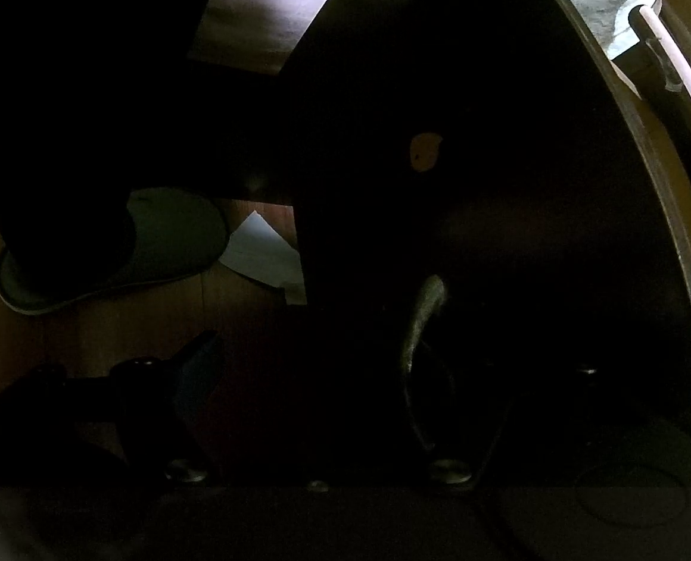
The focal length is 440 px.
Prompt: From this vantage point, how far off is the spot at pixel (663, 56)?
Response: 247 mm

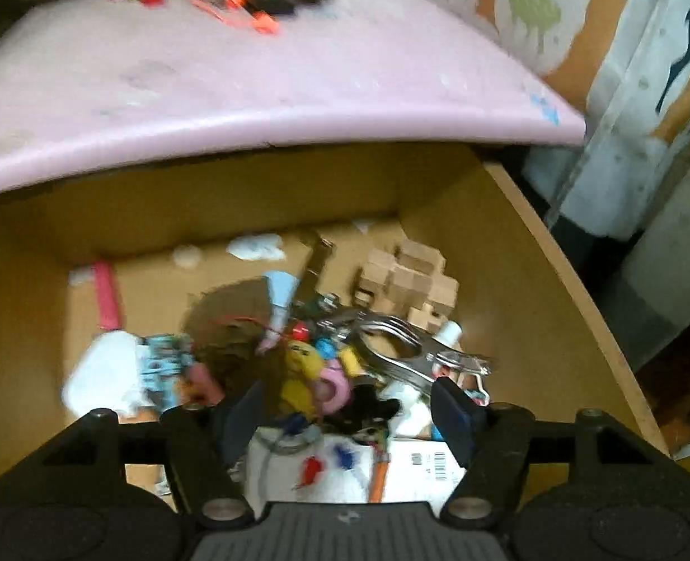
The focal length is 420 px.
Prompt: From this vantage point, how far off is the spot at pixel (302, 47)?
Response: 245 mm

